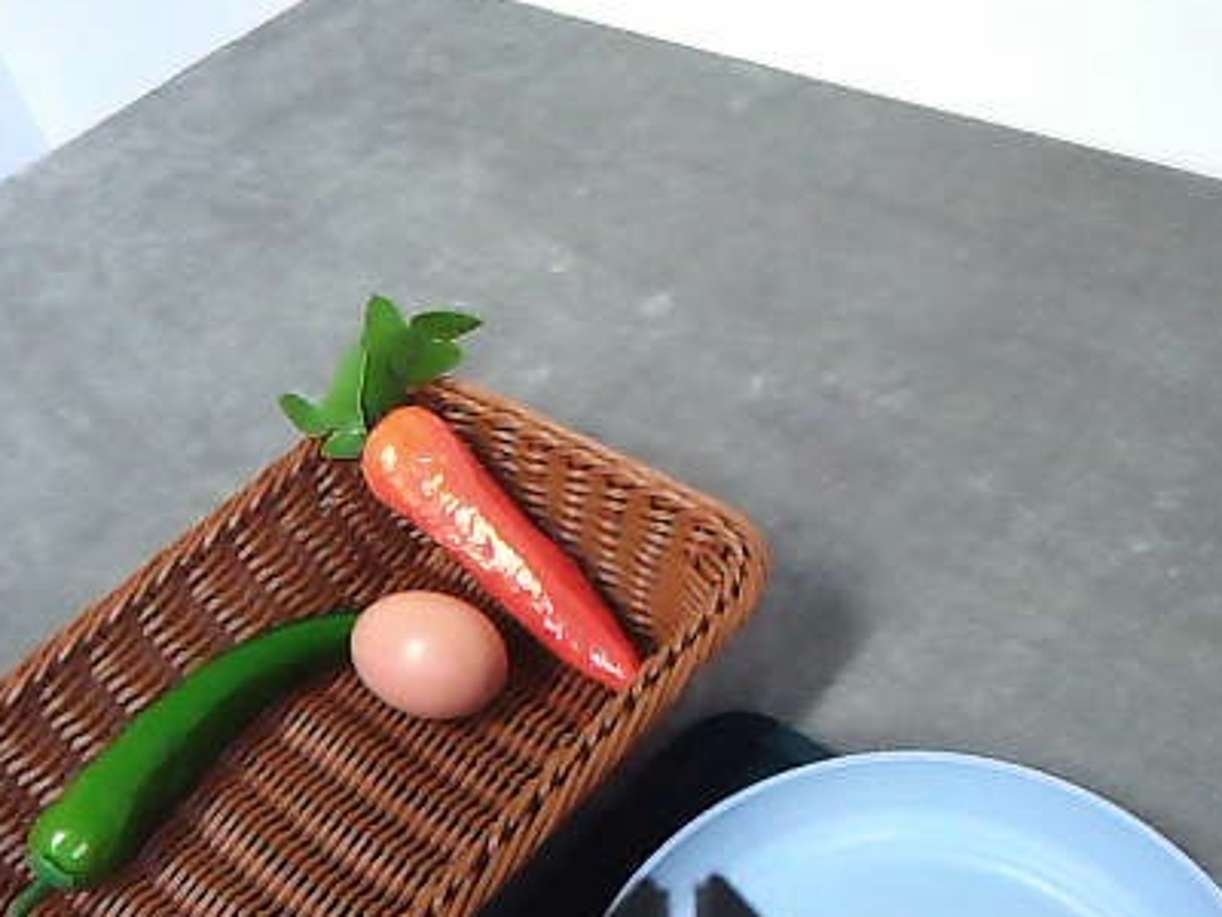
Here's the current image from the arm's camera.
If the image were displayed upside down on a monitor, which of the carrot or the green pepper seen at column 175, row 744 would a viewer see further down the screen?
the carrot
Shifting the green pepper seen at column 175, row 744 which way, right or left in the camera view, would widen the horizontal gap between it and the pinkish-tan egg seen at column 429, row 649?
left
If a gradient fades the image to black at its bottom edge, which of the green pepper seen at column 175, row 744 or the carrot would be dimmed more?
the green pepper
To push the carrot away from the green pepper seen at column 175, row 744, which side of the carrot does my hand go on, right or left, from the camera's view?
left
